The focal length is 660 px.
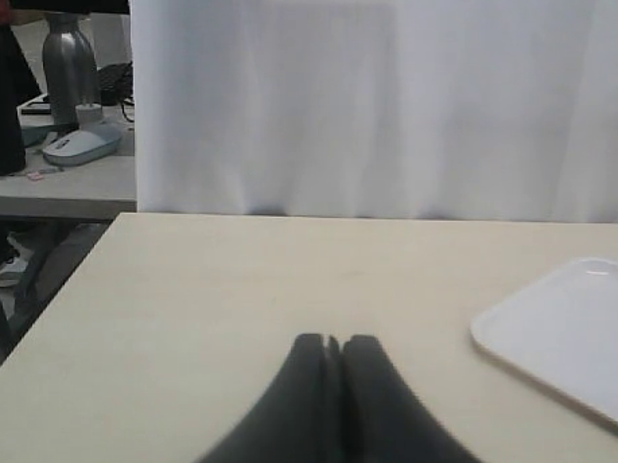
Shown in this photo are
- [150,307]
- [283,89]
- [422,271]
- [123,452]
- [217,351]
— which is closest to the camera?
[123,452]

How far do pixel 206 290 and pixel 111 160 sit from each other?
44.7 cm

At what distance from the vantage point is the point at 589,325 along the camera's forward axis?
1.719ft

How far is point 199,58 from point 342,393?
611 millimetres

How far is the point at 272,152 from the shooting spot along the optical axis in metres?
0.707

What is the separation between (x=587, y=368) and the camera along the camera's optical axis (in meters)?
0.473

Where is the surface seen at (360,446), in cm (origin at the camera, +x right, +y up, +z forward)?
(0.6, -2.6, 8.1)

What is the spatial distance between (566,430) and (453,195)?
1.103ft

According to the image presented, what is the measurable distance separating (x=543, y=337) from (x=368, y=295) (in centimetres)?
15.0

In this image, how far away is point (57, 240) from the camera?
3.595 ft

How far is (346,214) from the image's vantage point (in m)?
0.734

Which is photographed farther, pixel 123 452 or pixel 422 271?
pixel 422 271

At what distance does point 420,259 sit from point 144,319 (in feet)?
0.859

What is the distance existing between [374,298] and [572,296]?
0.171 m

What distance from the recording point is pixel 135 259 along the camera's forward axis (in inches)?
25.69

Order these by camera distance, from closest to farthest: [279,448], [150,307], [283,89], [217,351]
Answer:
1. [279,448]
2. [217,351]
3. [150,307]
4. [283,89]

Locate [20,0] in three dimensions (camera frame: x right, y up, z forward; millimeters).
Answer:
(-376, 302, 903)

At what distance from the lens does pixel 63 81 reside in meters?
1.101

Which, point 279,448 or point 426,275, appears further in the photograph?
point 426,275

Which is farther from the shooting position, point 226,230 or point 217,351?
point 226,230

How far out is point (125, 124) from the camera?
1121 mm

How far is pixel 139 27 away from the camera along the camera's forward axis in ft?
2.158

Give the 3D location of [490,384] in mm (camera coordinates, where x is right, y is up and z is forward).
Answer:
(128, -108, 460)
